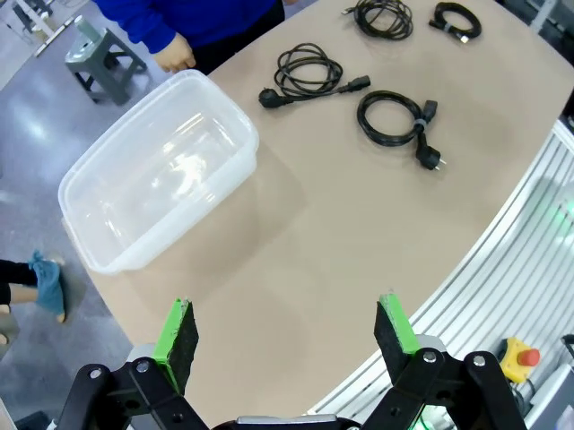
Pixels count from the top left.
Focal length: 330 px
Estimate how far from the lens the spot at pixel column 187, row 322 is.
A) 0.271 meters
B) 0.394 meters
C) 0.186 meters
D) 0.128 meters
D) 0.128 meters
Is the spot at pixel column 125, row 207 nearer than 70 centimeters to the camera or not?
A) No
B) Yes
B) Yes
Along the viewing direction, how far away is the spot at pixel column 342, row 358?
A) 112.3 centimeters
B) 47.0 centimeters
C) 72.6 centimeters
B) 47.0 centimeters
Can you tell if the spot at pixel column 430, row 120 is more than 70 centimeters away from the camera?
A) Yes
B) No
B) No
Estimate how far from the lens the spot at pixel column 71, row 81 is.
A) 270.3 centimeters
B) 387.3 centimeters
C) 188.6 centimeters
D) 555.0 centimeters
C) 188.6 centimeters
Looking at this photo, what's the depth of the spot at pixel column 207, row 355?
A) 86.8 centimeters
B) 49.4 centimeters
B) 49.4 centimeters
